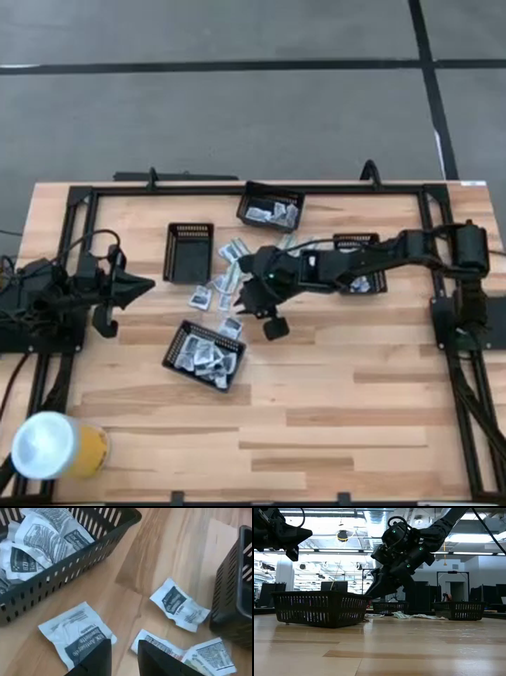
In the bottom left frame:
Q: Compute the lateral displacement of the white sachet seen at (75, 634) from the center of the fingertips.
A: 3.7 centimetres left
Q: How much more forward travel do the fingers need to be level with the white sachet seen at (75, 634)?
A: 4.4 centimetres
